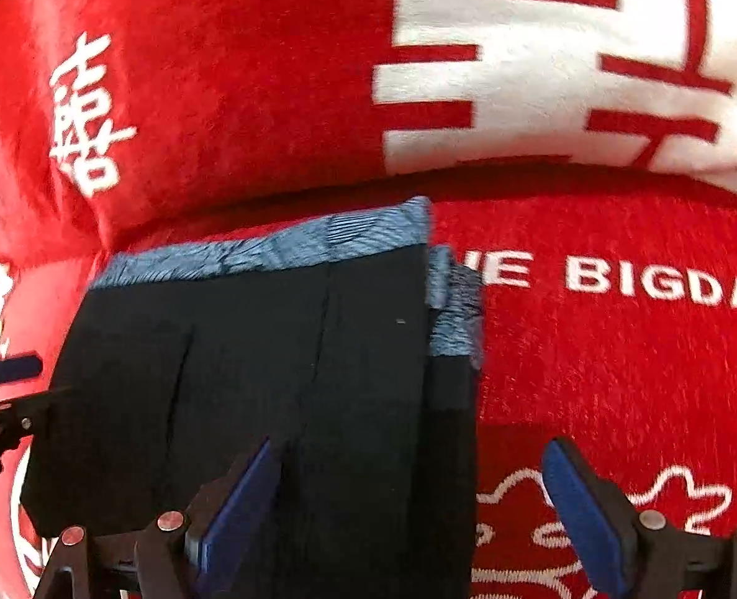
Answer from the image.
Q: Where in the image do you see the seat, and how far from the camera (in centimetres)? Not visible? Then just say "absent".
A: (637, 389), 15 centimeters
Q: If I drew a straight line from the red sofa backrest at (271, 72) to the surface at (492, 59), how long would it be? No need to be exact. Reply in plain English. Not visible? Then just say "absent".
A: The straight-line distance between the red sofa backrest at (271, 72) and the surface at (492, 59) is 12 centimeters.
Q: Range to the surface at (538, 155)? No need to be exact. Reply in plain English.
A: The distance between the lens and the surface at (538, 155) is 20 centimeters.
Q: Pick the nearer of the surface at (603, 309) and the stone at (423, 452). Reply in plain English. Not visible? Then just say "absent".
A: absent
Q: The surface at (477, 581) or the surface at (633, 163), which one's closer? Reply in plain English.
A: Of the surface at (633, 163) and the surface at (477, 581), the shallower in depth is the surface at (477, 581).
